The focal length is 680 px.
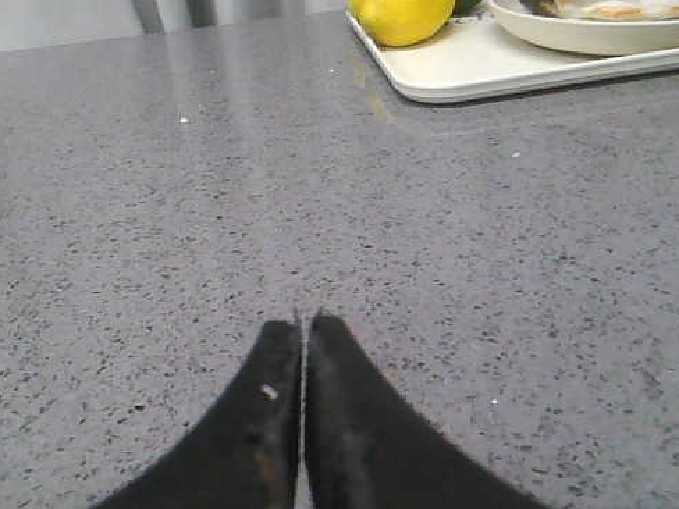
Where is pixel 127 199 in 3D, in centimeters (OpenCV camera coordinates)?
(-10.8, -2.8, 34.1)

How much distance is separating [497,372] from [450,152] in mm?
162

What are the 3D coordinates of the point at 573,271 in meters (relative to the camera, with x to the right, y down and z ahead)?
(0.083, 0.006, 0.251)

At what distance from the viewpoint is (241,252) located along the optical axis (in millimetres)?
286

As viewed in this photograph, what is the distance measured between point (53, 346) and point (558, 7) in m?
0.398

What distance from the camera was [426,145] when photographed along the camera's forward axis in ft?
1.181

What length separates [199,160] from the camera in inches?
14.76

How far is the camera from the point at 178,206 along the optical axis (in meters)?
0.329

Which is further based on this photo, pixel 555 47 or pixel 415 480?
pixel 555 47

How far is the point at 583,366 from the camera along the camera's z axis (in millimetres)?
211

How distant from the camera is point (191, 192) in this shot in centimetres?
34.1

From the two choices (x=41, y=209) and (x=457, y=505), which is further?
(x=41, y=209)

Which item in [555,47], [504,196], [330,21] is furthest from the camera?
[330,21]

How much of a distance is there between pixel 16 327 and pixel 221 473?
0.701 ft

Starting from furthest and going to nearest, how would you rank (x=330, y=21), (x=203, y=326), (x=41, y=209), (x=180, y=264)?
(x=330, y=21), (x=41, y=209), (x=180, y=264), (x=203, y=326)

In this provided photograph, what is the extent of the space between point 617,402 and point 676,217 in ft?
0.354

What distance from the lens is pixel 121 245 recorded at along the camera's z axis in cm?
30.1

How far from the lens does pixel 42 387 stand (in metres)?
0.225

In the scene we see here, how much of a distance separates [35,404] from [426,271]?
5.63 inches

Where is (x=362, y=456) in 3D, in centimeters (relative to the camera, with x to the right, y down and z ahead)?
(0.2, 2.2, 7.6)

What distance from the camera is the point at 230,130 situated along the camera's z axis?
41.2 centimetres

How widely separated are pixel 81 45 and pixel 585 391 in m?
0.609

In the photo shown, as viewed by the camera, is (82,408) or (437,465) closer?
(437,465)
